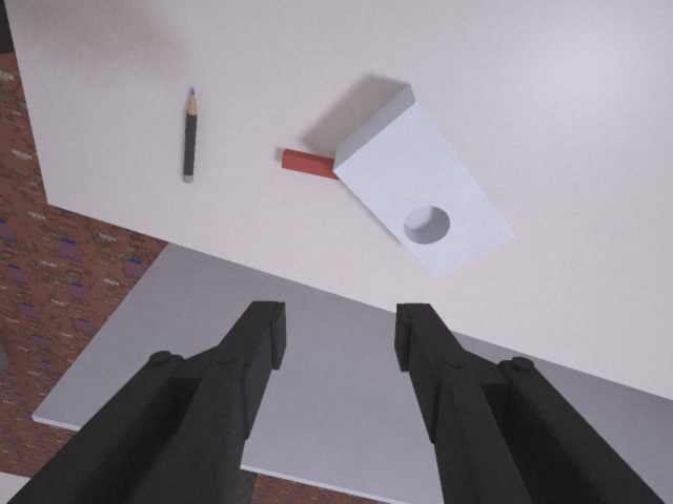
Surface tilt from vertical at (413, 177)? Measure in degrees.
90°.

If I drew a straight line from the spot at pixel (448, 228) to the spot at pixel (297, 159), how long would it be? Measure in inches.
6.3 inches.

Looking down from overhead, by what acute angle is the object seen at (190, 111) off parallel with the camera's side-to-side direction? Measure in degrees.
72°.

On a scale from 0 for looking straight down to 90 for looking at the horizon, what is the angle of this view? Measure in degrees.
38°.

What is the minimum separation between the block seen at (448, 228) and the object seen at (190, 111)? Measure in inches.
5.4 inches.

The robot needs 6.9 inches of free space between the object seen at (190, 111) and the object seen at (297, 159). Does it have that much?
No.

